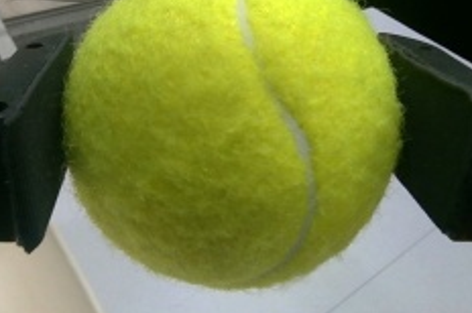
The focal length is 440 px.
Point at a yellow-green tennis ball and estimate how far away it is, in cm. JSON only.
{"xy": [232, 110], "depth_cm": 7.5}
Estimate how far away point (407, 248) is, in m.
0.363
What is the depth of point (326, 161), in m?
0.077
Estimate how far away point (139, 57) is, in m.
0.079
